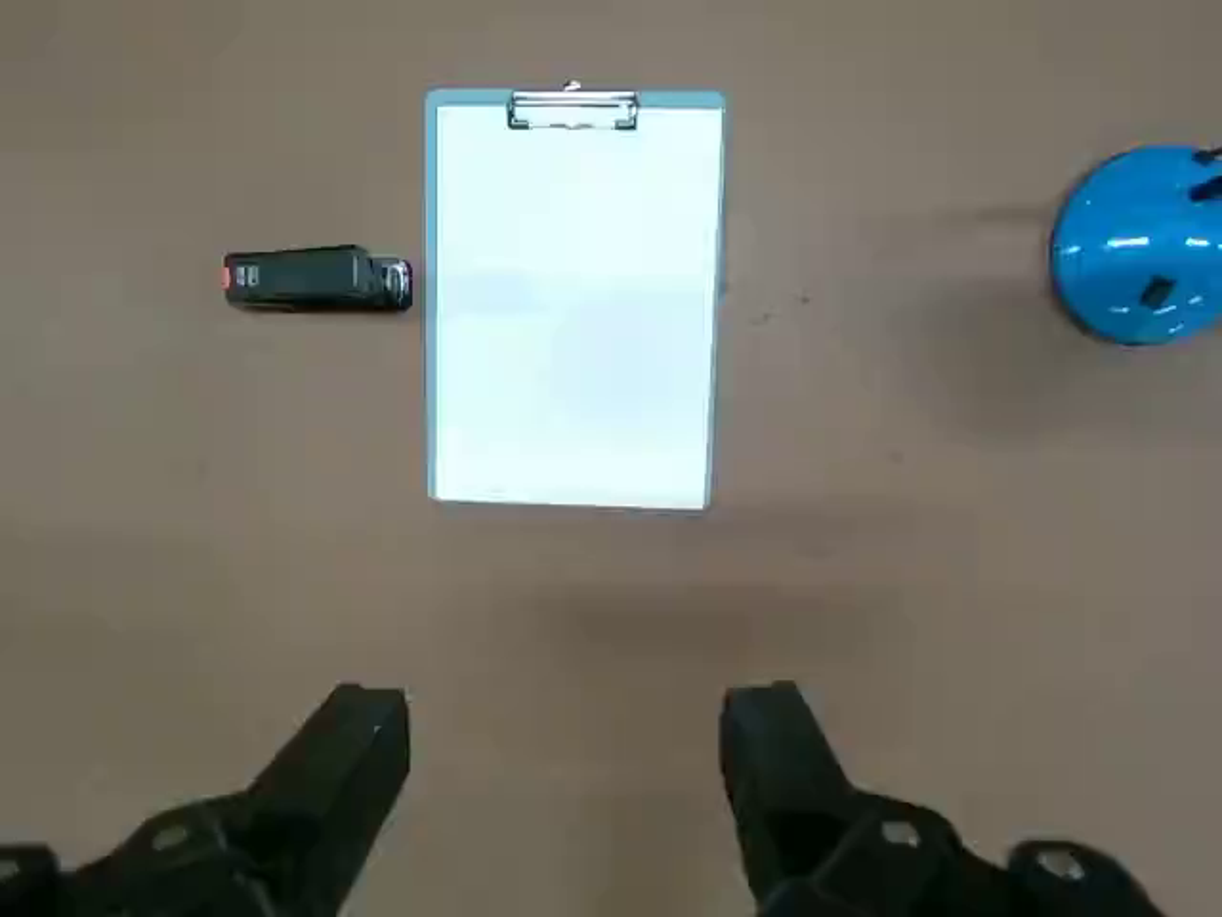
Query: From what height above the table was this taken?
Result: 56.8 centimetres
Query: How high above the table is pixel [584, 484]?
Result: 0.0 centimetres
